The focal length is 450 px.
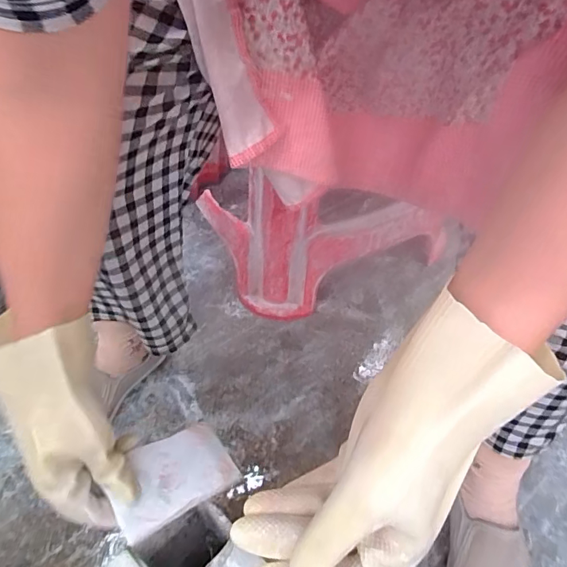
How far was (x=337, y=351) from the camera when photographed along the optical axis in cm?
67.5

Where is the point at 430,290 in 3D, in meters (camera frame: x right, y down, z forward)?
(0.246, 0.012, 0.758)

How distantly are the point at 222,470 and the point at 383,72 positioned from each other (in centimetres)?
35.6

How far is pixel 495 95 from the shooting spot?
27.9 centimetres

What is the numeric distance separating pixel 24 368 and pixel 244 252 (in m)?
0.410

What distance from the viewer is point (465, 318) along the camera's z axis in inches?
7.95

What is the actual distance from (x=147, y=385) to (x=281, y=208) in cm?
30.7

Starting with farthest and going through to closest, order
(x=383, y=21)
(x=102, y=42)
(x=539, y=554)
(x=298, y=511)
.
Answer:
1. (x=539, y=554)
2. (x=383, y=21)
3. (x=298, y=511)
4. (x=102, y=42)

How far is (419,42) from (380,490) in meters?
0.299

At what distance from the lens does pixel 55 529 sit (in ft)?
1.675

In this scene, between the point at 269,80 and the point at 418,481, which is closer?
the point at 418,481

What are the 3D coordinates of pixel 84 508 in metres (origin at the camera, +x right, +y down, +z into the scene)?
(-0.141, 0.159, 0.319)

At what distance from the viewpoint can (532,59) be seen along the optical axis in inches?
10.61

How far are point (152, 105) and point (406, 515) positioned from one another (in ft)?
0.986

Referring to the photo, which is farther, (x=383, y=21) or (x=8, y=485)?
(x=8, y=485)

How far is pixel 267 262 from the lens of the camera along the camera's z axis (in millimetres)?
659

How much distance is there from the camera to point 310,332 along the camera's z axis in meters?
0.698

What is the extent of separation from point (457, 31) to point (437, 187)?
0.109m

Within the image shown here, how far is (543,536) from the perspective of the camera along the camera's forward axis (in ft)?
1.698

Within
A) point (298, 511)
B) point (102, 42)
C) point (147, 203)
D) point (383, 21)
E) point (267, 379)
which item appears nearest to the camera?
point (102, 42)

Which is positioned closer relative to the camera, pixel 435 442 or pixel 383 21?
pixel 435 442

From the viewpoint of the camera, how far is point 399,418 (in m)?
0.211

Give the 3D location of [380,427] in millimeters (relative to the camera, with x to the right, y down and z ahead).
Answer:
(47, 69, 216)
